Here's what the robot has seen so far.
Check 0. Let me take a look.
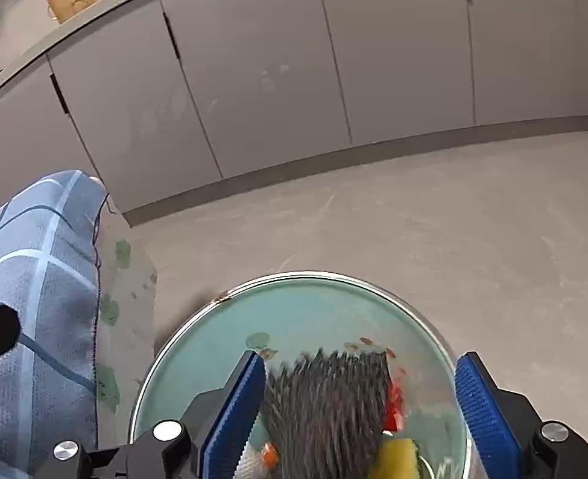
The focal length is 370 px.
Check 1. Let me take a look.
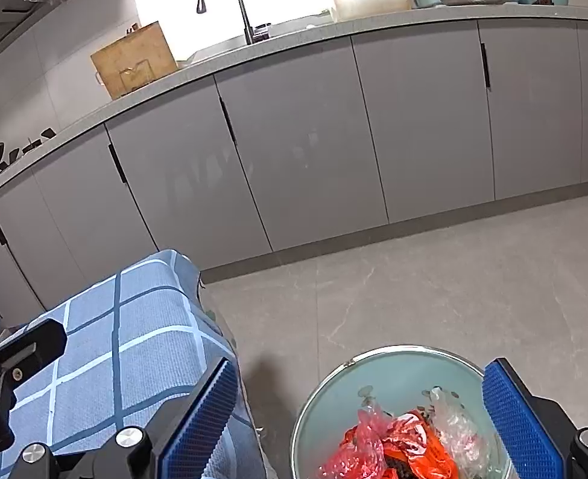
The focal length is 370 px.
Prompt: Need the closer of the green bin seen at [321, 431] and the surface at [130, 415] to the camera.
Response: the surface at [130, 415]

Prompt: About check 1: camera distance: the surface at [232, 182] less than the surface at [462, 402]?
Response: no

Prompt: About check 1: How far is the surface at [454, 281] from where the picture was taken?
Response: 1033 mm

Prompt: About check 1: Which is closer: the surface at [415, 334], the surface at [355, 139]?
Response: the surface at [415, 334]

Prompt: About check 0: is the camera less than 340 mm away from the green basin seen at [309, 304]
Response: yes

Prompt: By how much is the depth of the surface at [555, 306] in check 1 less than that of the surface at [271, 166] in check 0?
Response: 363 mm

